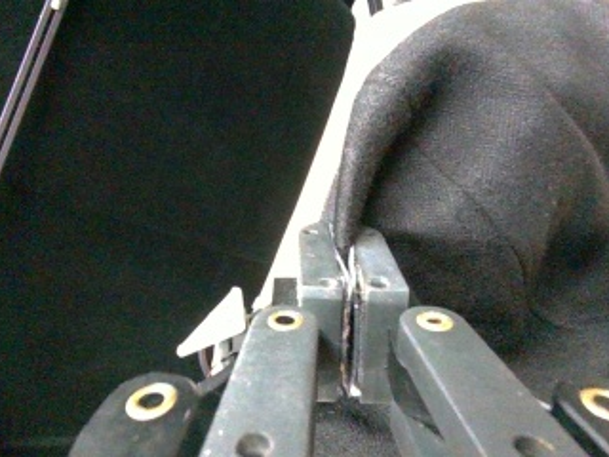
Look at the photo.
[request] What's the depth to the spot at pixel (x=137, y=39)?
1: 57 cm 2: 108 cm 3: 30 cm 4: 16 cm
[reply] 2
[request] What's the distance to the spot at pixel (x=58, y=383) from the camera position?
1: 122 cm 2: 332 cm 3: 547 cm 4: 201 cm
[reply] 1
[request] Tell me which of the spot at pixel (x=157, y=23) and the spot at pixel (x=122, y=368) sits nearer to the lens.
1: the spot at pixel (x=157, y=23) 2: the spot at pixel (x=122, y=368)
[reply] 1
[request] How far does the camera sit from the spot at pixel (x=99, y=269)?
1: 119 cm 2: 73 cm
[reply] 1
